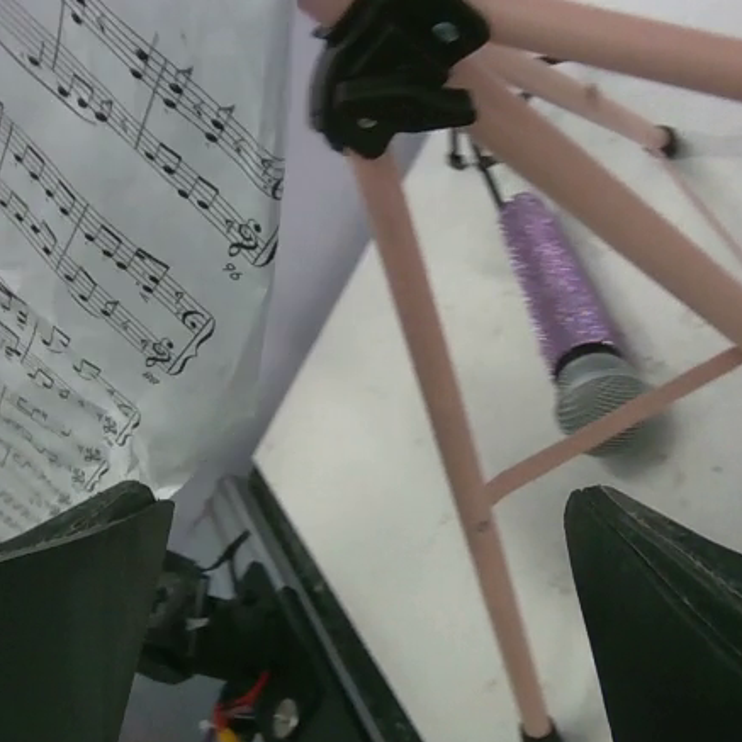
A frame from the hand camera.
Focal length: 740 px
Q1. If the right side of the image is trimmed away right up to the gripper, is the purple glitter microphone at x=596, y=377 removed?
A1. yes

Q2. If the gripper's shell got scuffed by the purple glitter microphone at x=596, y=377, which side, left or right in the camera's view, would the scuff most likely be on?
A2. right

